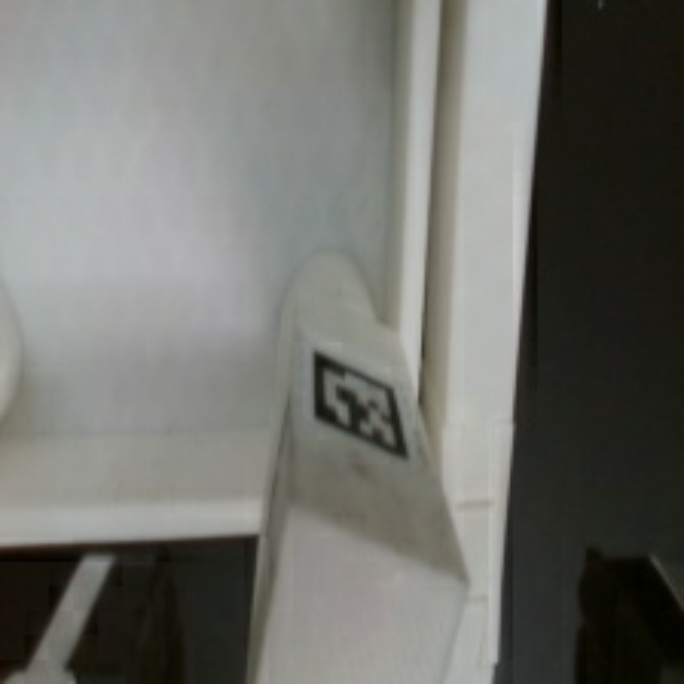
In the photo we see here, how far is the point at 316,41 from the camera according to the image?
0.14 m

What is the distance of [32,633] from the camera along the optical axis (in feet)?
0.59

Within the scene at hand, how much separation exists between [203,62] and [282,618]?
0.10 metres

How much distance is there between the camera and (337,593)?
7.6 centimetres

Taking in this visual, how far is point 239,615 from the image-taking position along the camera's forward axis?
0.616 ft

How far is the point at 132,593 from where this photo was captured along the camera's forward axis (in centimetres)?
7.4

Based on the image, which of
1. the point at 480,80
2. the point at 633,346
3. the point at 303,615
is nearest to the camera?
the point at 303,615

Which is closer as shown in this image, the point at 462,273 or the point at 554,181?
the point at 462,273

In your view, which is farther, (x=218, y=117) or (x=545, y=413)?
(x=545, y=413)

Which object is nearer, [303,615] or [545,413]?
[303,615]

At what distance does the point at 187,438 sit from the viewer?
0.551 feet

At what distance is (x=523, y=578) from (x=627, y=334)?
6.5 centimetres

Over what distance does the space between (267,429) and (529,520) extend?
10.3 centimetres

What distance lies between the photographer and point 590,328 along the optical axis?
0.17 m

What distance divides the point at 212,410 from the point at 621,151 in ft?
0.48

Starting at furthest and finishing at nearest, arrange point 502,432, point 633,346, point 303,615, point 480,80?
point 633,346
point 502,432
point 480,80
point 303,615

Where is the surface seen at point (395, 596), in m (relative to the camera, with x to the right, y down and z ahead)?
(0.008, 0.023, 0.076)

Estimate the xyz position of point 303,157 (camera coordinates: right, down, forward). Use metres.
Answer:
(-0.014, -0.032, 0.152)

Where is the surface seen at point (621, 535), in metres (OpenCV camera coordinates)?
(0.109, 0.045, 0.193)

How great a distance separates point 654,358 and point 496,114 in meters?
0.10

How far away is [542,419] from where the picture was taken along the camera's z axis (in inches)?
7.04

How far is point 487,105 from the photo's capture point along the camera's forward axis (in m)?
0.13

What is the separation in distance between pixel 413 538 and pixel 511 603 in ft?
0.44
